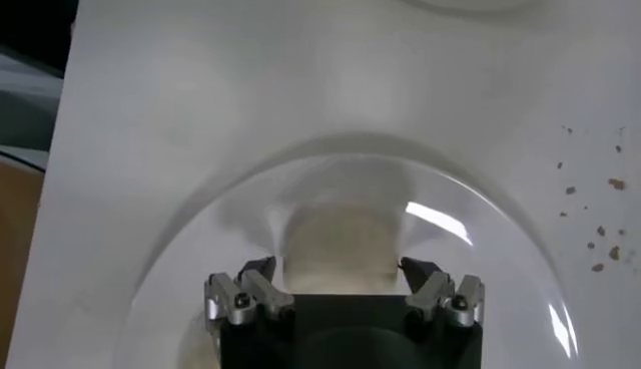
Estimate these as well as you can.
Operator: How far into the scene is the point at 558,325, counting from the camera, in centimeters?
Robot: 24.4 cm
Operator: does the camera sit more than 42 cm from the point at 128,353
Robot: no
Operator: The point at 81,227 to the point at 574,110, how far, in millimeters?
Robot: 395 mm
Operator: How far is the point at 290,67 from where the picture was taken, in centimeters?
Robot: 25.7 cm
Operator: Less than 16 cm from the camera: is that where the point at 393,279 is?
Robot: no
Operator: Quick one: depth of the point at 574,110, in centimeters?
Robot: 26.9 cm
